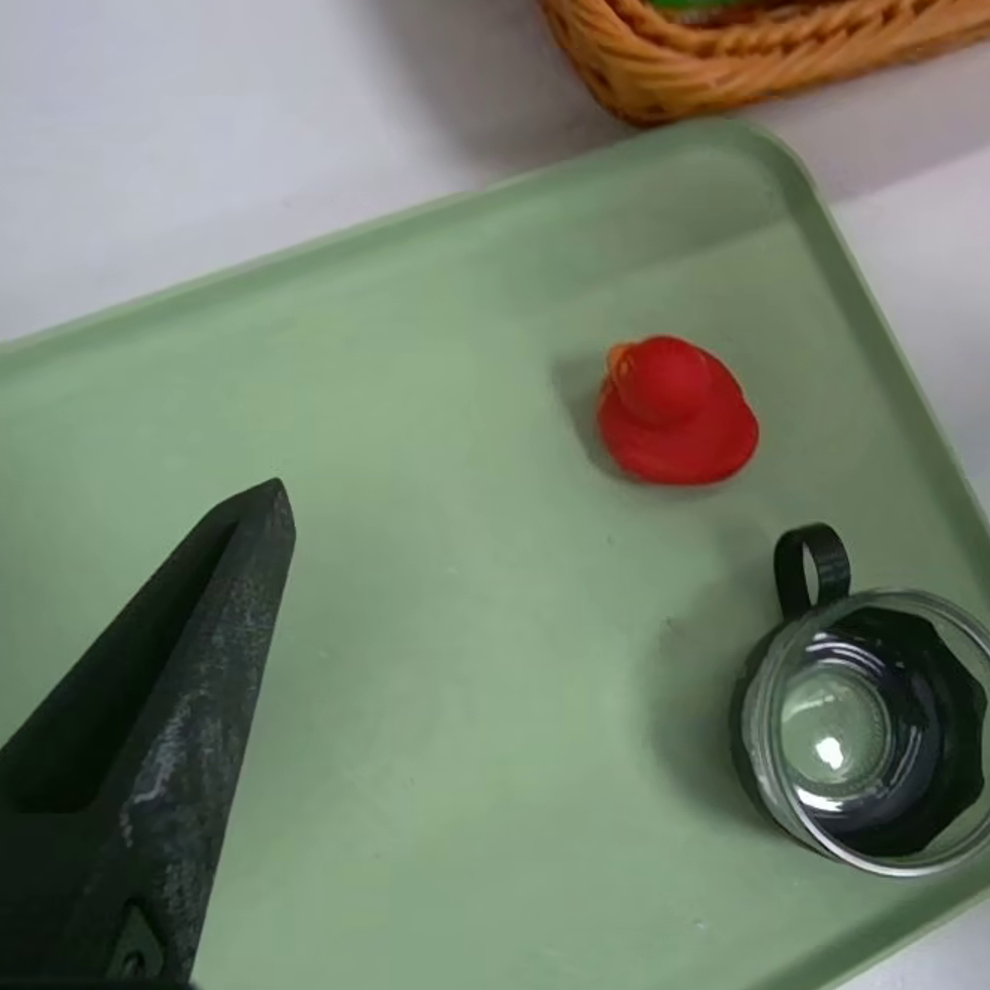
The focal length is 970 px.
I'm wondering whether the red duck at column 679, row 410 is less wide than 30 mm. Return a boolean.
false
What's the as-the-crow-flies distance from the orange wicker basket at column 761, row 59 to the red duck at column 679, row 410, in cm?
About 9.5 cm apart.
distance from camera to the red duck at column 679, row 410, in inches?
About 11.0 in.
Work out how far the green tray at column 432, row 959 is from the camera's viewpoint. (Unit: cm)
About 27.2 cm.
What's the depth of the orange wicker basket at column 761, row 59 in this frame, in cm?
Maybe 25.5 cm.
